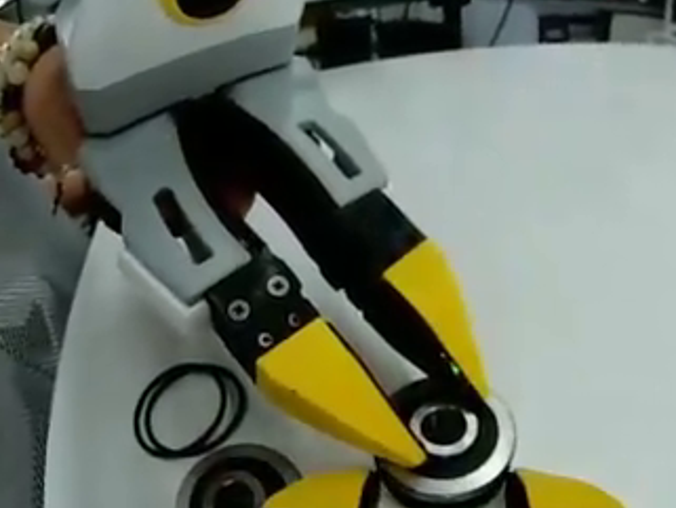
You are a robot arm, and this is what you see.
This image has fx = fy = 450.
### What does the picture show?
It shows a grey and yellow gripper at a round black and silver part above a white table.

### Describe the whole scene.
A grey gripper with yellow-tipped fingers is held over a white table, with its fingers at a round black and silver part. Thin black rings and another round part lie on the table nearby, and two more yellow tips show at the bottom edge. A hand with beaded bracelets is at the left, and the background is dark and cluttered.

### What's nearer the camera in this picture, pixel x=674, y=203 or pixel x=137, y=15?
Pixel x=137, y=15 is nearer the lens.

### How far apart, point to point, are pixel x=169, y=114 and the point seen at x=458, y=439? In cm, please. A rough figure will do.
Roughly 12 cm in a straight line.

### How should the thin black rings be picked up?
Pinch them gently by the edge and lift without stretching them.

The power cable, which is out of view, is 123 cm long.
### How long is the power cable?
The power cable is 123 cm long.

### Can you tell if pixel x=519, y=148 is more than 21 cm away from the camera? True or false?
true

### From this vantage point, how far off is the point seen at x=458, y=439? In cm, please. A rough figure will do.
The point seen at x=458, y=439 sits about 11 cm away.

